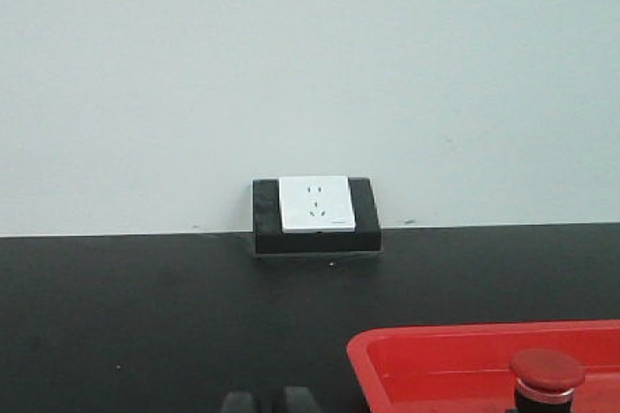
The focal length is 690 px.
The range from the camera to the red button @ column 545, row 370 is 15in.
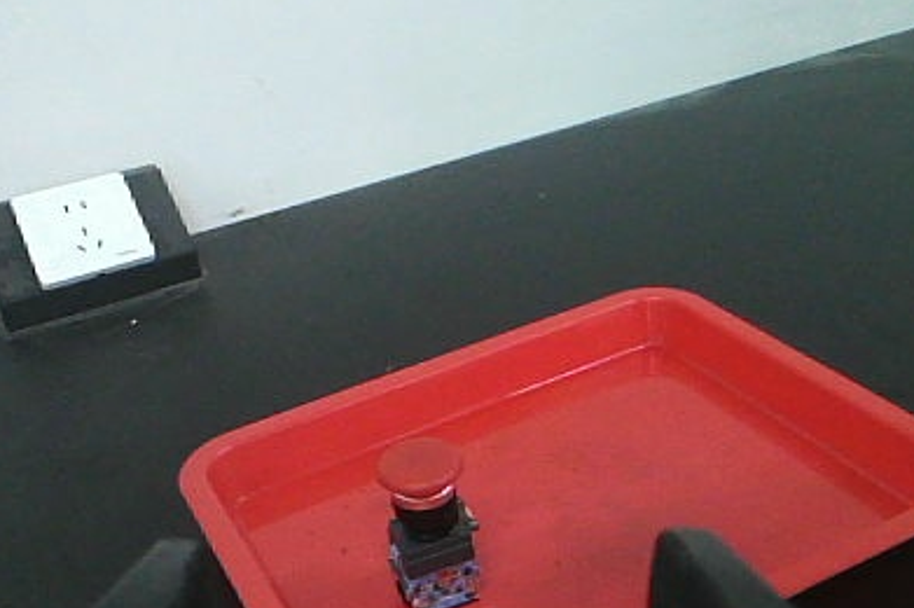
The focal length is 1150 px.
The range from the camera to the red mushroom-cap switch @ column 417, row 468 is 20in.
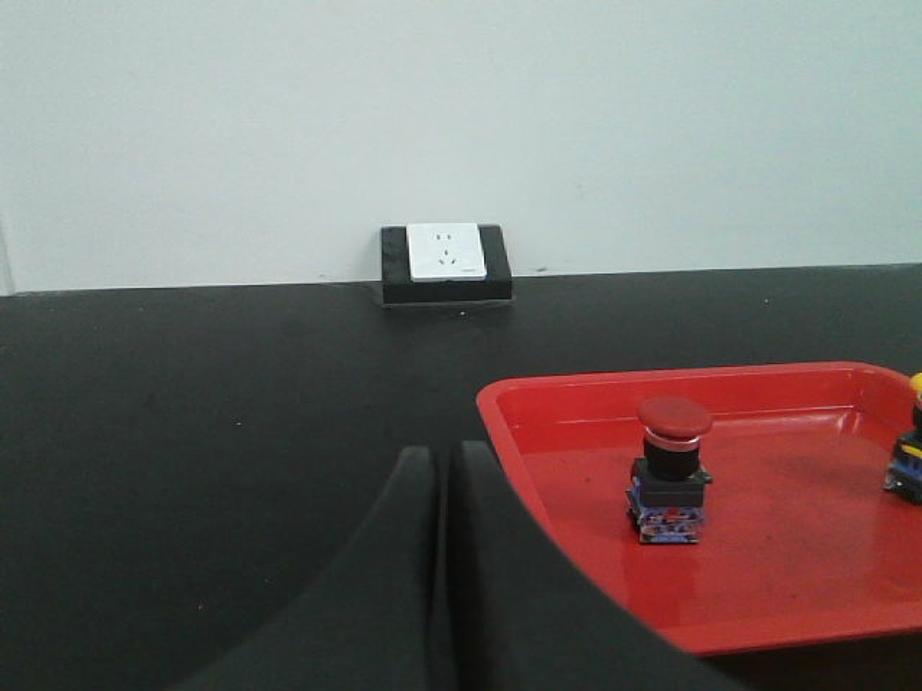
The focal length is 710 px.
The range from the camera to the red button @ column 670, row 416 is 15in.
